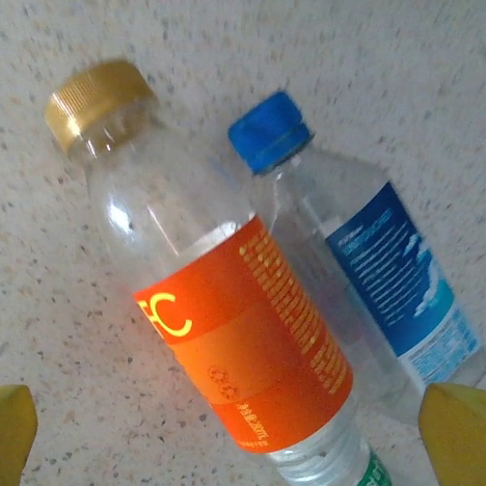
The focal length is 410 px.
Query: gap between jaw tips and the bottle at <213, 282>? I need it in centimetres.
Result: 4.8 cm
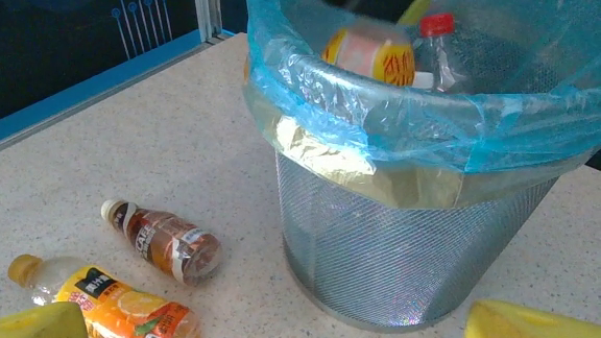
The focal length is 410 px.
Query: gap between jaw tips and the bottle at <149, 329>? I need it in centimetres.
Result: 28.7 cm
